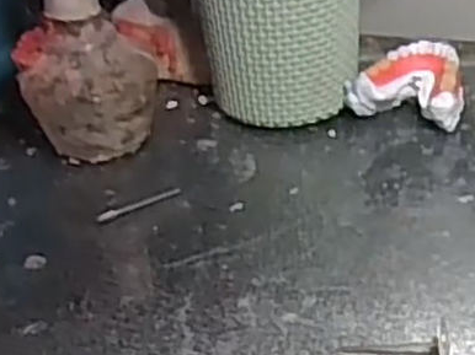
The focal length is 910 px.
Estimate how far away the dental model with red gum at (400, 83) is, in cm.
53.4
